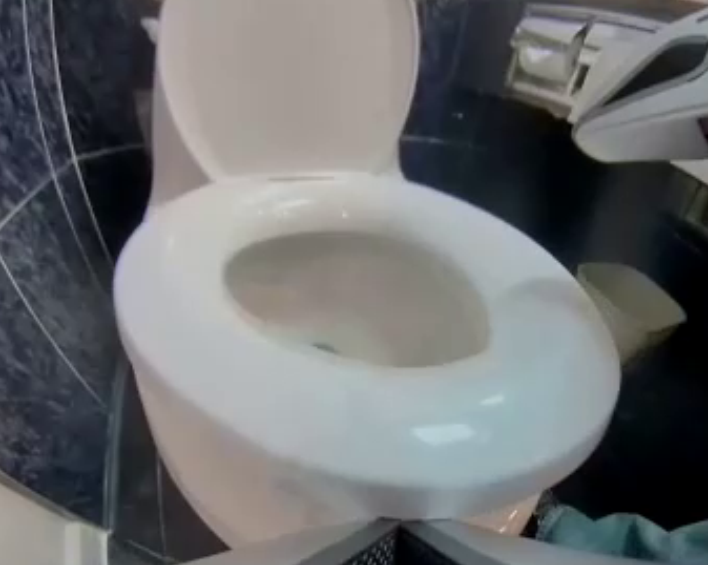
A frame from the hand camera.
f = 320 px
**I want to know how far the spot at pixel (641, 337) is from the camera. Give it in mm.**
443 mm, roughly.

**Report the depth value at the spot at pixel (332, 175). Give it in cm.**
It's 48.4 cm away.

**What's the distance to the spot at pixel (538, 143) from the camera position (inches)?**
About 31.6 in.

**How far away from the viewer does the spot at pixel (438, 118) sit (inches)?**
Depth: 30.1 in.

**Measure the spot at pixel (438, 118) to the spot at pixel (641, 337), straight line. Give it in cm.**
Straight line: 67.6 cm.

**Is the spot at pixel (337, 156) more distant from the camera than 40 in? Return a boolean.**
False

